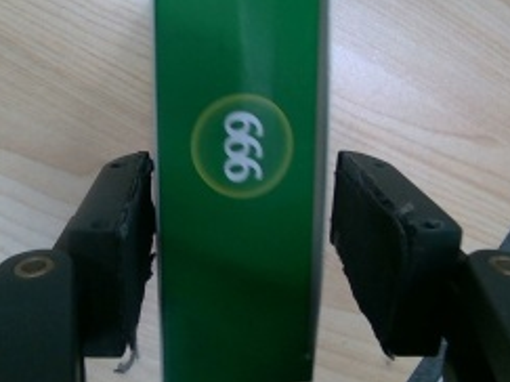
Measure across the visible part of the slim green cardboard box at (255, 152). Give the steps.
Physical size: about 2.9 cm
Opposite edges: (158, 152), (324, 152)
Size in pixels = 324 - 158 = 166 px
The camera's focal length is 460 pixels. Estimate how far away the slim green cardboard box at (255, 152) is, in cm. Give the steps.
Distance from the camera = focal length * physical size / size in pixels = 460 * 2.9 / 166 = 8.0 cm
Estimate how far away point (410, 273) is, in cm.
7.2
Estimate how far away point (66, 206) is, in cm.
21.8
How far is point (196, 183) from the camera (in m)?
0.08
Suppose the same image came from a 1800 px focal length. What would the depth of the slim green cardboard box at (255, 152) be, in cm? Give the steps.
Distance from the camera = focal length * physical size / size in pixels = 1800 * 2.9 / 166 = 31.4 cm
